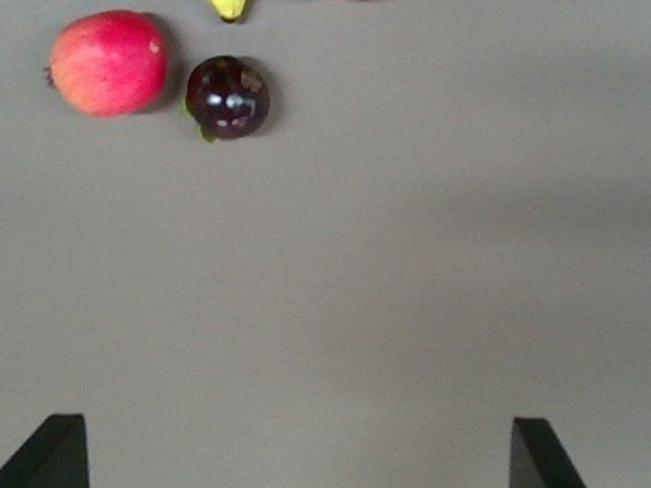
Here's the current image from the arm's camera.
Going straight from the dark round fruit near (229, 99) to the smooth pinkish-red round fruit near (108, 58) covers 3.3 inches.
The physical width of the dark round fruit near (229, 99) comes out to 2.3 inches.
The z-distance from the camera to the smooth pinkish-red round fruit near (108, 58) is 19.1 inches.
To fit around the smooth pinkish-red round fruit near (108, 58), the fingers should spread 3.0 inches.
